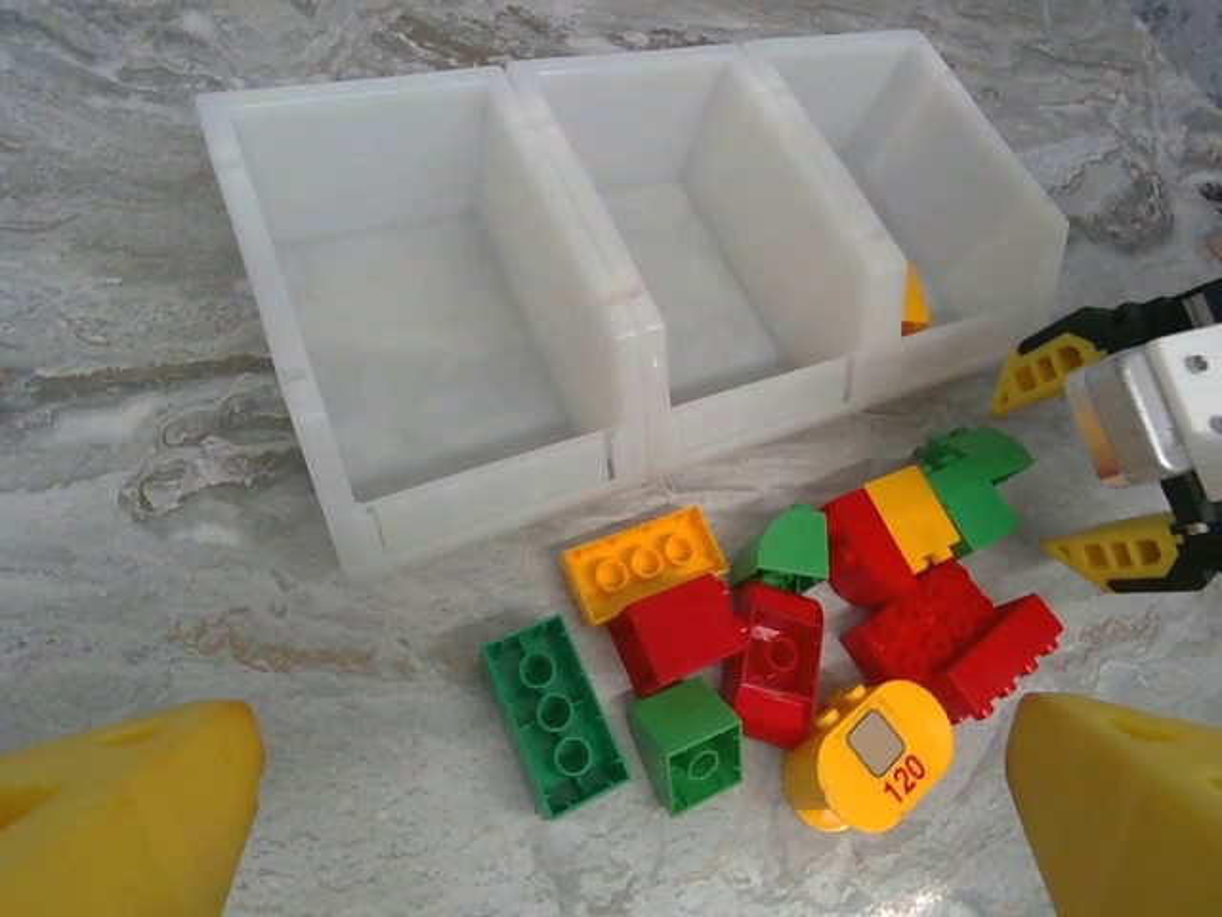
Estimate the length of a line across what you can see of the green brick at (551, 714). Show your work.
Actual size ≈ 6.4 cm
Edges: (517, 633), (589, 801)
Apparent size = √((589 - 517)² + (801 - 633)²) = 183 px
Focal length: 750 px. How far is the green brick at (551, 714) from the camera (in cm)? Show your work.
Depth = focal length · actual size / apparent size = 750 · 6.4 / 183 = 26.2 cm
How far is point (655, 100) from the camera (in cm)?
35.3
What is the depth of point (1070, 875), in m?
0.082
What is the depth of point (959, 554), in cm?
33.3
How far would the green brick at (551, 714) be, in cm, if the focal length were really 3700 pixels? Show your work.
Depth = focal length · actual size / apparent size = 3700 · 6.4 / 183 = 129.4 cm
